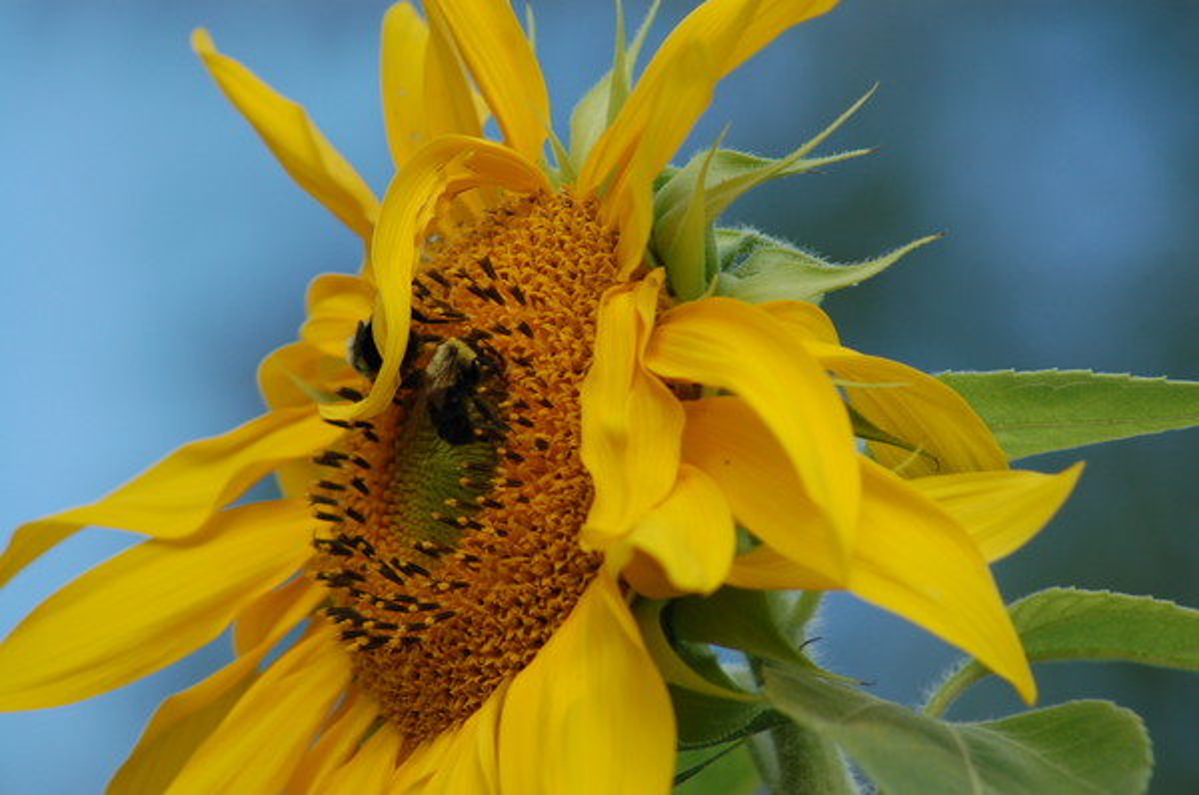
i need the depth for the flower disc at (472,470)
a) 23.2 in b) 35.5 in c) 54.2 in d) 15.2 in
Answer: d)
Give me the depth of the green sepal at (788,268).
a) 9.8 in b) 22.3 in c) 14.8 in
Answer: c)
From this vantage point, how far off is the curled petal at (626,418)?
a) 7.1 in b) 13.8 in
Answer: b)
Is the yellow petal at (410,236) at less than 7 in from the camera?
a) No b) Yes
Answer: a)
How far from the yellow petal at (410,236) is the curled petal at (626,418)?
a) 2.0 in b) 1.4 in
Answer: a)
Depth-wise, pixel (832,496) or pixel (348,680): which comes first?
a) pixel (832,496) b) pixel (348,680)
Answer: a)
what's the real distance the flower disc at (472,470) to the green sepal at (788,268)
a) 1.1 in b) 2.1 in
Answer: b)
